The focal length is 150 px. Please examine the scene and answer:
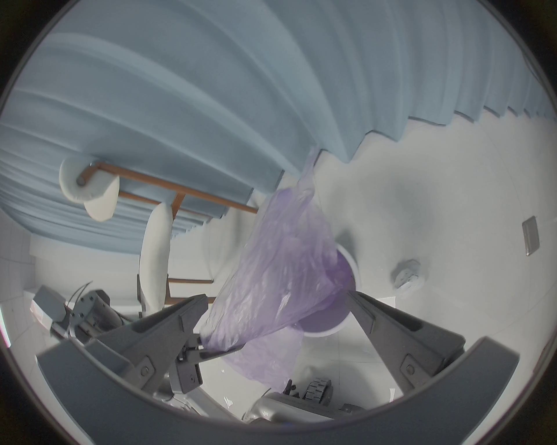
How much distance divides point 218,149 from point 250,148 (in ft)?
0.435

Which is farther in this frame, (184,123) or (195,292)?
(195,292)

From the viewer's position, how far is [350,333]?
40.5cm

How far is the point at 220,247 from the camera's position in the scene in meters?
0.880

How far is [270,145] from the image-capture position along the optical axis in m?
0.399

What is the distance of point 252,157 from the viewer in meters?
0.528

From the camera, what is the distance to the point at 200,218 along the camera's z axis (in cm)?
94.2

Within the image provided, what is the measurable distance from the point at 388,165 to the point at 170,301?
85.4cm

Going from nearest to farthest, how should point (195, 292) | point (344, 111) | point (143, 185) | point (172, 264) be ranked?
point (344, 111) → point (143, 185) → point (195, 292) → point (172, 264)

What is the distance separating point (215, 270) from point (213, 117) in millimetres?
820

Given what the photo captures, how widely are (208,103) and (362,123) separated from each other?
17.50 inches

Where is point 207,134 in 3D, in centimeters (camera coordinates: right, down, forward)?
(-20.3, -25.4, 37.2)

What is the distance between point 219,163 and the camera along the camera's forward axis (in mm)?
429

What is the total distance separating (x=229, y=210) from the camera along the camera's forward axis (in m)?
0.899

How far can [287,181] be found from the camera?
0.687 meters

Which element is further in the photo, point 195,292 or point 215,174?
point 195,292

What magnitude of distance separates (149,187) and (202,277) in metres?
0.673

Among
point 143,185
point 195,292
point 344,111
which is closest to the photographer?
point 344,111

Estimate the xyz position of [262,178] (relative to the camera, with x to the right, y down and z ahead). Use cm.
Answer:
(-6.2, -18.2, 59.5)

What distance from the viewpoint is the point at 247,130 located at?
1.127 ft

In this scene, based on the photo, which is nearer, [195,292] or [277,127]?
[277,127]

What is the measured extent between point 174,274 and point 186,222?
73.0cm

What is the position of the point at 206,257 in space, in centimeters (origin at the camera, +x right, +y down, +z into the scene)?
(-47.9, 23.5, 94.7)
